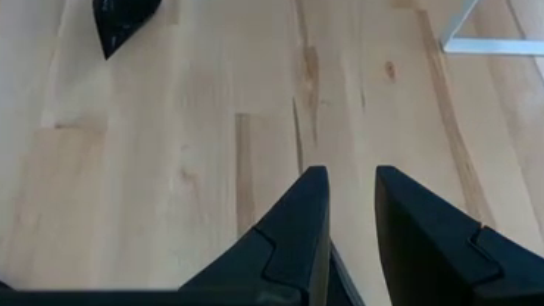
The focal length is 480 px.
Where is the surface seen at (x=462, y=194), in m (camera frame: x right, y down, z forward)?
(0.140, 0.031, 0.344)

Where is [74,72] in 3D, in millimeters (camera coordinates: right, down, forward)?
(-141, -58, 353)

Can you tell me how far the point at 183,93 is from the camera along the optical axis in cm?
35.6

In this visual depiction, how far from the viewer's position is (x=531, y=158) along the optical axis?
36.4 centimetres

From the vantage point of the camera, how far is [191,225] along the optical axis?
0.315 m

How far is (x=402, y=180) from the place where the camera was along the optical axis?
0.095 m

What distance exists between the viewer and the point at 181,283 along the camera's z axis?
30.0cm

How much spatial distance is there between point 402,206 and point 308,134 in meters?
0.269

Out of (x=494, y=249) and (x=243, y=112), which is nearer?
(x=494, y=249)

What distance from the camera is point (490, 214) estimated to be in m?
0.340

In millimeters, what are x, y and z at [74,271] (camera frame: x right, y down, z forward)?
(-114, 68, 298)

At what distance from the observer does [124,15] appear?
361 millimetres

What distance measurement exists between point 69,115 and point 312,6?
21.1cm

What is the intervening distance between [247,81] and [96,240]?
15.1 cm

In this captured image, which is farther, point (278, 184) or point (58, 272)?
point (278, 184)

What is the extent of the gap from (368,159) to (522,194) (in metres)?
0.122

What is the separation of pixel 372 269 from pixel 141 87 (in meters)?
0.206

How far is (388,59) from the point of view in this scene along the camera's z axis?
1.281 feet

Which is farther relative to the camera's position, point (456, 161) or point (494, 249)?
point (456, 161)

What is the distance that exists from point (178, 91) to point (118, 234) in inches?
4.28

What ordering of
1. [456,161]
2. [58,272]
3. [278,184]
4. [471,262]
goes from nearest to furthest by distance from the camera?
[471,262] < [58,272] < [278,184] < [456,161]

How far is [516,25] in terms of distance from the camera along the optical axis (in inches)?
16.71

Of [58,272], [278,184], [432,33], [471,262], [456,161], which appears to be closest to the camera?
[471,262]
